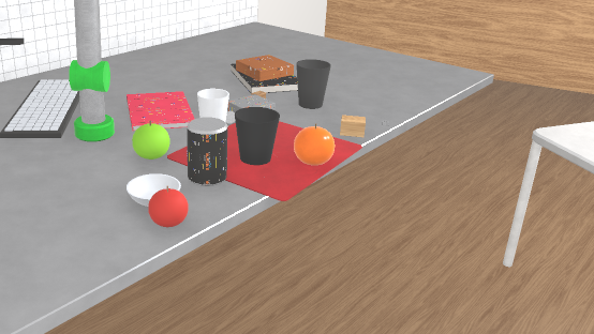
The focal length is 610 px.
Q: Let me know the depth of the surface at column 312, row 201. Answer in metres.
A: Approximately 2.33 m.
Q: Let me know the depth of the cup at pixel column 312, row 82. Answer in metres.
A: Approximately 1.47 m.
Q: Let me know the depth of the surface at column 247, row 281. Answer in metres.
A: Approximately 1.86 m.
